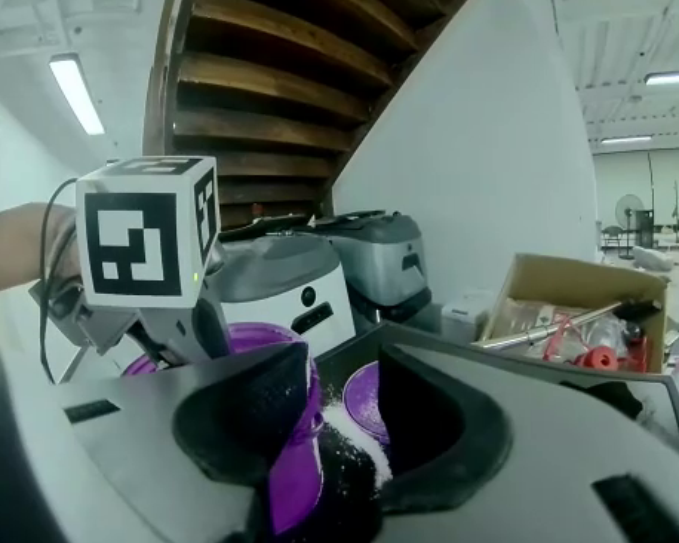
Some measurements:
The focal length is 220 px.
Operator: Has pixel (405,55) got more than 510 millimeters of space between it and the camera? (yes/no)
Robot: Yes
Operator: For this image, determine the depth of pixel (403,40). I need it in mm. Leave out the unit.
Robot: 818
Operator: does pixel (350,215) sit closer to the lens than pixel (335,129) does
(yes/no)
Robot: Yes
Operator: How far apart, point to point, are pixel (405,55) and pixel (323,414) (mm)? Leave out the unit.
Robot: 1685
